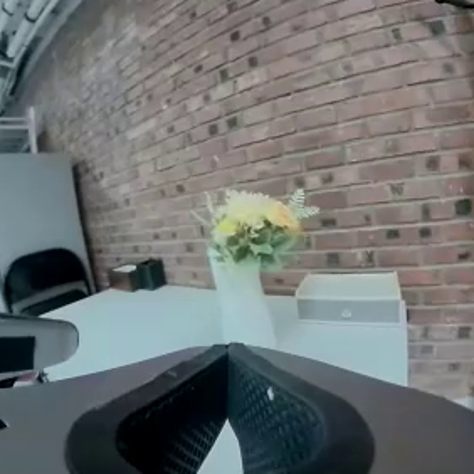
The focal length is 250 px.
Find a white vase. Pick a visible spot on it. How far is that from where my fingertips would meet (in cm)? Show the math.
Where the fingertips would meet: pixel (209, 343), depth ~ 10.7 cm
White vase: pixel (244, 310), depth ~ 39.5 cm
Forward = object depth - fingertip depth = 39.5 - 10.7 = 28.8 cm
Right of the fingertips ~ 3.8 cm
Down from the fingertips ~ 8.5 cm
Distance = sqrt(forward**2 + right**2 + down**2) = sqrt(28.8**2 + 3.8**2 + 8.5**2) = 30.3 cm
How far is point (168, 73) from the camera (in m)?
0.90
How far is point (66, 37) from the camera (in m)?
1.30
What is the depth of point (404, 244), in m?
0.59
